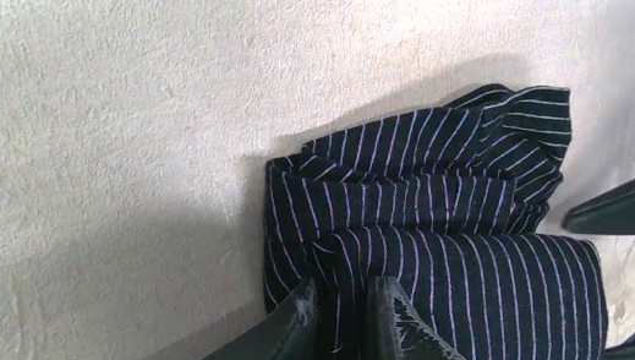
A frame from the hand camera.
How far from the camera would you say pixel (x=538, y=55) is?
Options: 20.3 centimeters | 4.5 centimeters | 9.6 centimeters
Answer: 20.3 centimeters
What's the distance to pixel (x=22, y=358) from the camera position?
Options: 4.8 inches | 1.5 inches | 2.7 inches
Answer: 4.8 inches
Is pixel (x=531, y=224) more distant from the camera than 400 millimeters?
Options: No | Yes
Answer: No
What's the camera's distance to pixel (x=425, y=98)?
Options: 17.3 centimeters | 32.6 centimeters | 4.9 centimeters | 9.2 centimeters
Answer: 17.3 centimeters
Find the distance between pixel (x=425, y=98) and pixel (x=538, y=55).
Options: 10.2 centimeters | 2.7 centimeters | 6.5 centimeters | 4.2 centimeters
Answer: 6.5 centimeters
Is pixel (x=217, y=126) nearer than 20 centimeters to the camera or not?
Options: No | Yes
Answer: Yes
